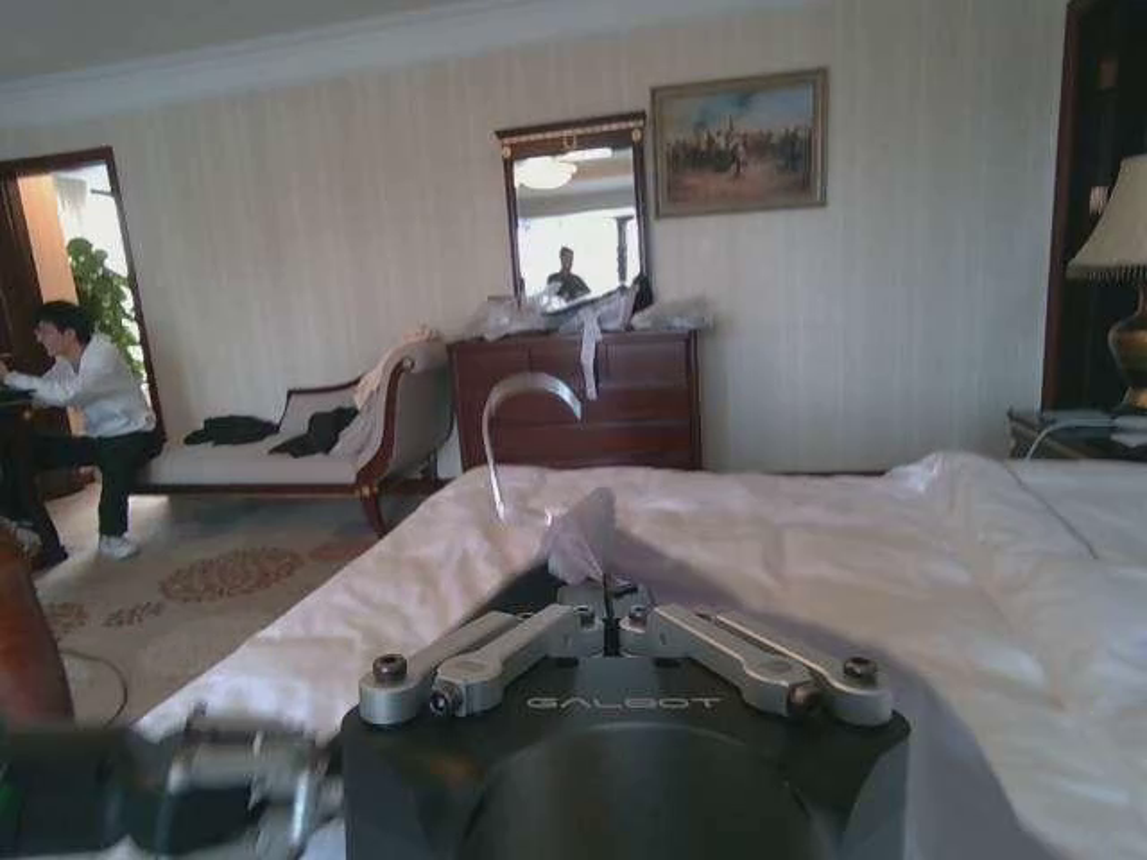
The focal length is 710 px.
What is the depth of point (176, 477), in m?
3.573
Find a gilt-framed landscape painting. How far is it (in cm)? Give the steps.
Pixel: (739, 144)
Edges: (655, 149), (823, 136)
Size in the image = √((823 - 655)² + (149 - 136)²) = 169 px
Physical size ≈ 78.4 cm
Depth = focal length × physical size / size in the image = 710 × 78.4 / 169 = 329.4 cm
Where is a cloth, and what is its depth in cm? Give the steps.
Pixel: (228, 429)
Edges: (194, 430), (276, 430)
Size in the image = 276 - 194 = 82 px
Physical size ≈ 47.9 cm
Depth = focal length × physical size / size in the image = 710 × 47.9 / 82 = 414.7 cm
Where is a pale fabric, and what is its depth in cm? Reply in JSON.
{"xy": [945, 563], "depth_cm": 111.5}
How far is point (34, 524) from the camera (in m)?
3.303
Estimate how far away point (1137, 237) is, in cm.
190.6
